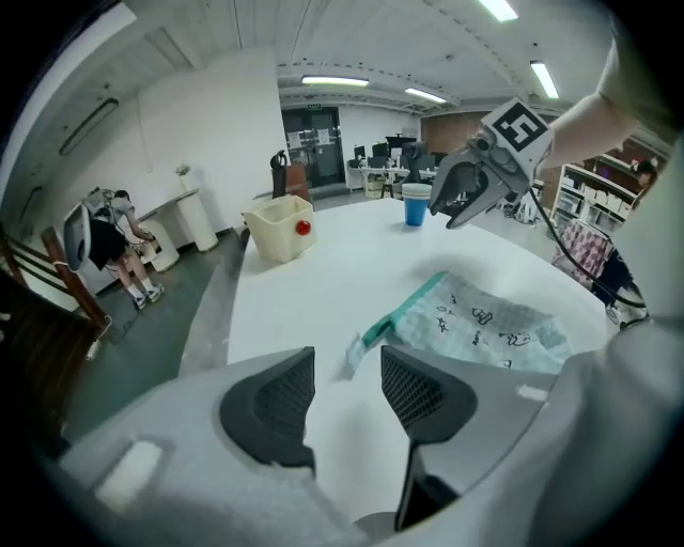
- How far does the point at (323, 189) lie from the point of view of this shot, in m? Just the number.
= 4.56
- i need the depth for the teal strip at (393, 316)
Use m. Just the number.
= 0.17
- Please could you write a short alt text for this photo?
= Two robotic grippers over a white table with a few objects in a bright workspace.
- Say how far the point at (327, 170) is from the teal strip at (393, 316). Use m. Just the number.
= 5.25
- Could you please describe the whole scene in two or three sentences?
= A gripper with dark textured fingertips reaches over a white table holding a cream container with a red round spot, a blue and white cup, and a pale checked cloth-like item with teal edging. Another robotic gripper with a black and white square marker hangs over the right side of the table. Behind it is a bright indoor workspace with ceiling lights, desks with monitors, shelves, and a person bending over on the left.
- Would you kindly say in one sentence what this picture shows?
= The picture shows a fisheye view from a gripper over a white table with a cream container, a blue and white cup and a pale patterned item with teal edging, in a large indoor workspace.
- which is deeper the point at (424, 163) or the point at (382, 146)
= point at (382, 146)
